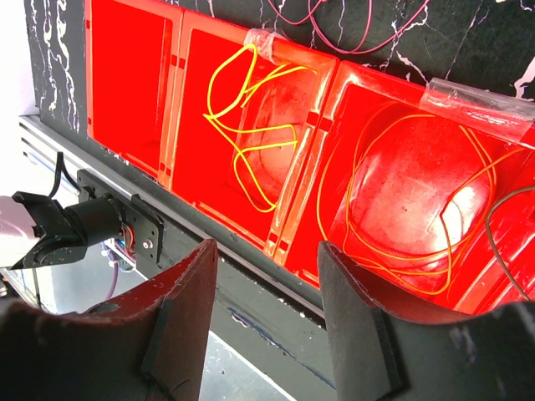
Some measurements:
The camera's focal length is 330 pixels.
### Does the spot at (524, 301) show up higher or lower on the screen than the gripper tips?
lower

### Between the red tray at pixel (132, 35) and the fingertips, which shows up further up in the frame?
the red tray at pixel (132, 35)

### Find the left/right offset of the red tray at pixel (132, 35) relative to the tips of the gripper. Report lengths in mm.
left: 130

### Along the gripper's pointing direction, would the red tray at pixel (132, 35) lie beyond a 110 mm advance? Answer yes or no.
yes

